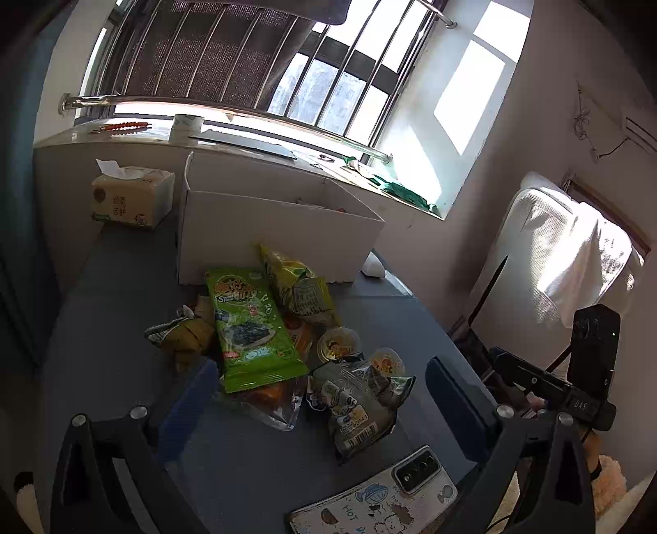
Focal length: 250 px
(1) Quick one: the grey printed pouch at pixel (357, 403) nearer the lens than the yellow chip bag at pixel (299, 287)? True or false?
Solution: true
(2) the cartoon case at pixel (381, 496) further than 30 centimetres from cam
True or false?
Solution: false
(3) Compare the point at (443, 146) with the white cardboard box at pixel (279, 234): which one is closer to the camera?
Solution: the white cardboard box at pixel (279, 234)
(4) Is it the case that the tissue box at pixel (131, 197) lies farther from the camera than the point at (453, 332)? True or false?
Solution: false
